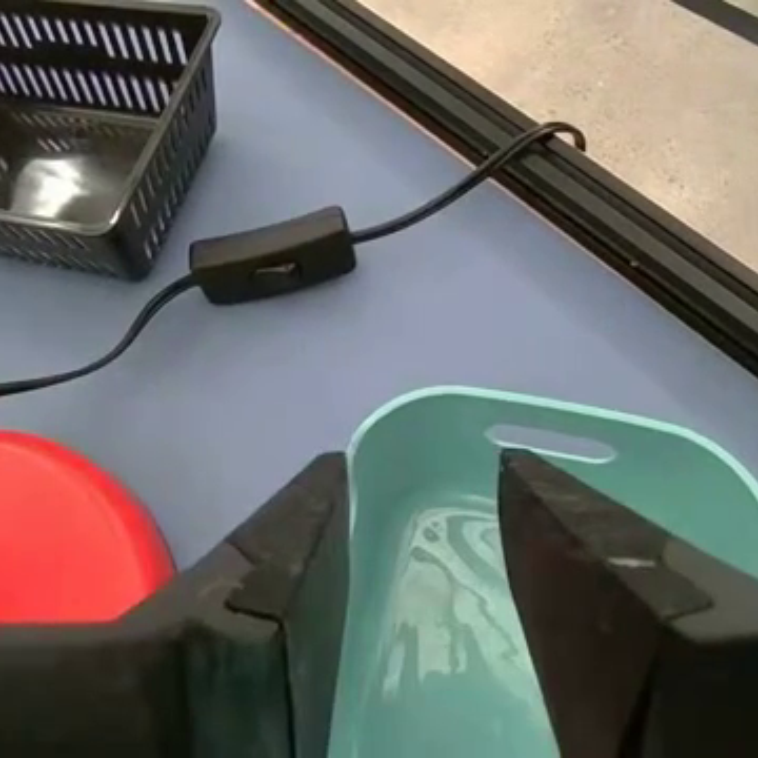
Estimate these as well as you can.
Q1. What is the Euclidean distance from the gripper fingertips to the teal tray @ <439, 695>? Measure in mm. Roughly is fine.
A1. about 117 millimeters

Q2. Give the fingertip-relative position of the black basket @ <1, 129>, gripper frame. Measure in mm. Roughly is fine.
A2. left by 184 millimeters; up by 53 millimeters; forward by 253 millimeters

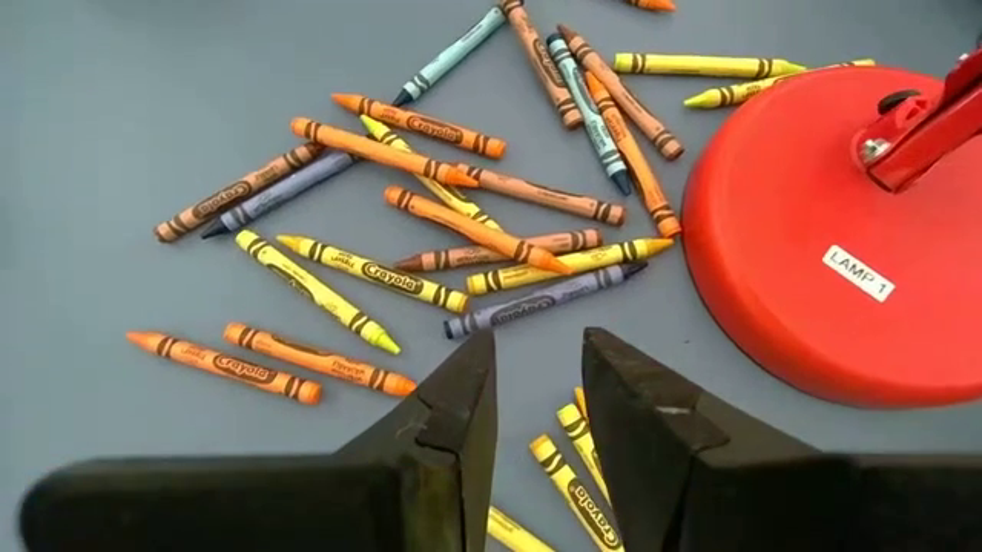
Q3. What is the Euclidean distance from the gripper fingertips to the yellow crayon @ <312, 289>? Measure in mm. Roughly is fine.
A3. about 141 millimeters

